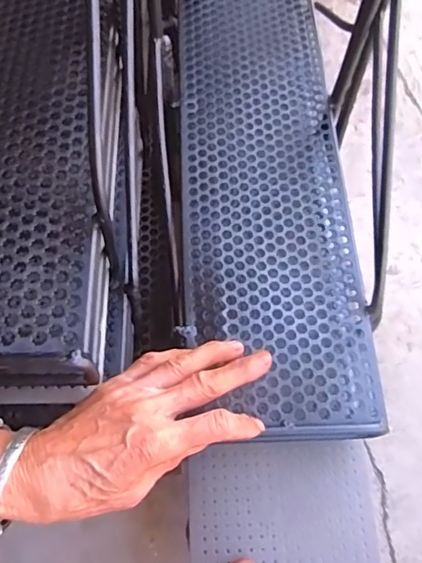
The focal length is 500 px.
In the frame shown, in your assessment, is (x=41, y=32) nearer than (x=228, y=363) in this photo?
No

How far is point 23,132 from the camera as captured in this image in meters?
0.359

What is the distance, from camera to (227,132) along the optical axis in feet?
1.511

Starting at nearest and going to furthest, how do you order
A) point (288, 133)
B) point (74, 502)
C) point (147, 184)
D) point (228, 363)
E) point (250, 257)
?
1. point (74, 502)
2. point (228, 363)
3. point (250, 257)
4. point (288, 133)
5. point (147, 184)

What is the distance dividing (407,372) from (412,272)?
0.124 metres

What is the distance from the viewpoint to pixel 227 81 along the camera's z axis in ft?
1.596

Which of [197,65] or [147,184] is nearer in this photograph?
[197,65]

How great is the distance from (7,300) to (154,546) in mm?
335

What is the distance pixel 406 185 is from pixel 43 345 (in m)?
0.516

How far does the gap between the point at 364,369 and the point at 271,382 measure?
0.237 feet

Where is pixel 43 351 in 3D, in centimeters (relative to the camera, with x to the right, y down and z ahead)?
(-9.7, 4.1, 28.8)

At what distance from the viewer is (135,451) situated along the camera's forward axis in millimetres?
291

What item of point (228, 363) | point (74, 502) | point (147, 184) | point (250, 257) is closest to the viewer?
point (74, 502)

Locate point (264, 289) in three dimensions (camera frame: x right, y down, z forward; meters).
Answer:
(0.043, 0.007, 0.397)

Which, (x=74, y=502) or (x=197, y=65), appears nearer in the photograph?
(x=74, y=502)

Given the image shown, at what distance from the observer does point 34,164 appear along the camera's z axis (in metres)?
0.348

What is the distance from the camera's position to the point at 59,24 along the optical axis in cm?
41.6

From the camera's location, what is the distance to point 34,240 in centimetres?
32.3

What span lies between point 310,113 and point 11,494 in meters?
0.400

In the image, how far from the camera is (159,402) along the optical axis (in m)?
0.317

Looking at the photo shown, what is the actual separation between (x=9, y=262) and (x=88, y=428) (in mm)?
114

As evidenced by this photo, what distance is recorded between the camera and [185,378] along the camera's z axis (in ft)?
1.105

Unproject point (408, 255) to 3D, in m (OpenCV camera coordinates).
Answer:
(0.236, -0.031, 0.596)
